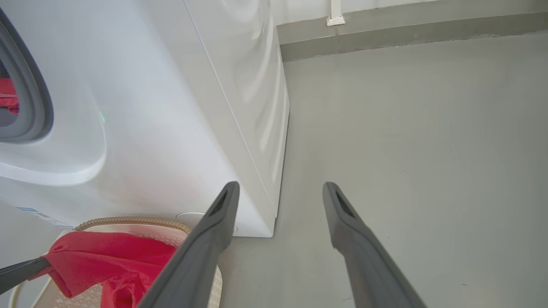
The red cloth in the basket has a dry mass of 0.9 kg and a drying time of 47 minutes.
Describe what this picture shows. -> A gripper's two grey fingers are held above a grey floor beside a white front-loading washing machine, with red fabric in a basket at the lower left.
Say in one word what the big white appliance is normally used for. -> Laundry
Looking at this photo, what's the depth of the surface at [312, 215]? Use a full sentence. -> The camera sees the surface at [312, 215] at a depth of 431 millimetres.
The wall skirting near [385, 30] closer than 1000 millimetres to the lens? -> yes
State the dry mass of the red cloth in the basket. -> 0.9 kg
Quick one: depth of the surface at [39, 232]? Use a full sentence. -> The surface at [39, 232] has a depth from the camera of 574 millimetres.
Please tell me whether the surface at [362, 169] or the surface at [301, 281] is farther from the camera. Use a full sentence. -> Between the surface at [362, 169] and the surface at [301, 281], the one lying at greater depth is the surface at [362, 169].
